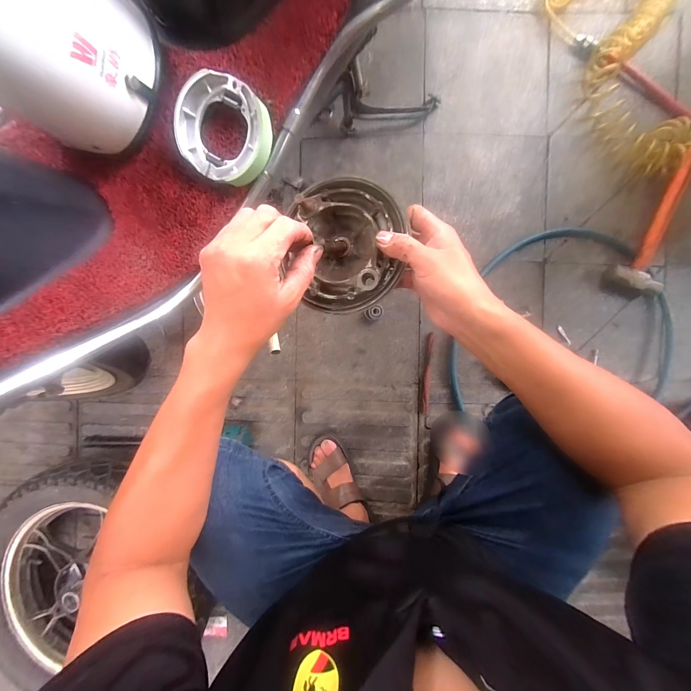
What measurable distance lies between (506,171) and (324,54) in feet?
1.75

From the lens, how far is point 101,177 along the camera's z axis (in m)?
0.43

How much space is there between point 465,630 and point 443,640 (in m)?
0.02

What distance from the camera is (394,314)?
69.2 centimetres

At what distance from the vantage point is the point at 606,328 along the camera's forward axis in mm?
712

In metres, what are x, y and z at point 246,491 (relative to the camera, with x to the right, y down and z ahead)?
(-0.116, 0.170, 0.338)

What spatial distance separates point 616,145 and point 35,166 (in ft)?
3.55

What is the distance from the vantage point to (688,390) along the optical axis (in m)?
0.70

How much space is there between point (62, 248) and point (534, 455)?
661mm

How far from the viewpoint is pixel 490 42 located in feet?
2.26

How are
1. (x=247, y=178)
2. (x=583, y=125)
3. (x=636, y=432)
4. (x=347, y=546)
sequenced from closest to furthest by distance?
(x=636, y=432)
(x=347, y=546)
(x=247, y=178)
(x=583, y=125)

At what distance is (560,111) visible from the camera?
2.261ft

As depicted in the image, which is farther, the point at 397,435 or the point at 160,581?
the point at 397,435

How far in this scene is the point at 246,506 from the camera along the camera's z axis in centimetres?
33.3

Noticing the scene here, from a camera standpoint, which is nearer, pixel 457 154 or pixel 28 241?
pixel 28 241

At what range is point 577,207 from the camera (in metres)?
0.70

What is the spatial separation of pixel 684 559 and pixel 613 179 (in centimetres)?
84.2

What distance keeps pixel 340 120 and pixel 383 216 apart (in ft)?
1.87

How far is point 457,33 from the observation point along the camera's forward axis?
2.252ft

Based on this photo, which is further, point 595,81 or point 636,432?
point 595,81

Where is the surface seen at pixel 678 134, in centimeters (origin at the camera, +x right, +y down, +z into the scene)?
(74.1, -47.0, 64.5)

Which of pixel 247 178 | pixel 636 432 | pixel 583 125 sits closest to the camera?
pixel 636 432

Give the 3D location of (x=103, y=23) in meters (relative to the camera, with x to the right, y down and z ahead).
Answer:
(-0.280, -0.372, 0.335)
